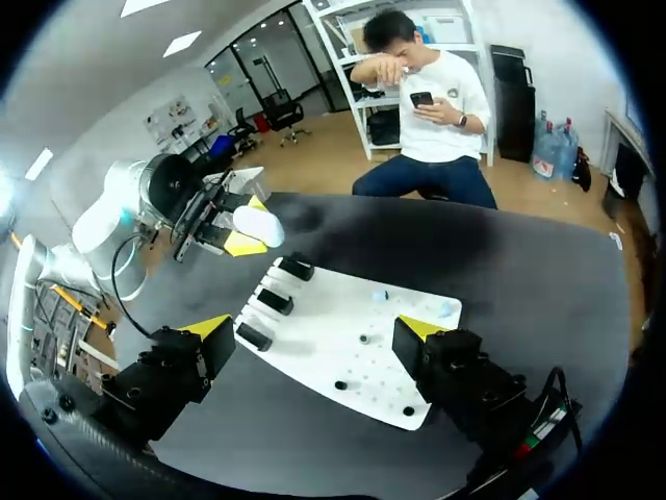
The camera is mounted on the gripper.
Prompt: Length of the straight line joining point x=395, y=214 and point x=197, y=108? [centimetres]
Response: 484.2 cm

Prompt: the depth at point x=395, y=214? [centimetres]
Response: 36.3 cm

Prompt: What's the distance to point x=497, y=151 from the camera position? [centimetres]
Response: 140.9 cm

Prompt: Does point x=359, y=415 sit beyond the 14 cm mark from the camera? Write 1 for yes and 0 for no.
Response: 1

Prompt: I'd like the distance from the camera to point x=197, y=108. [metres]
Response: 3.375 m

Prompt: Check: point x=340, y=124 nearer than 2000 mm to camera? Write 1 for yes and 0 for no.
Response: 0

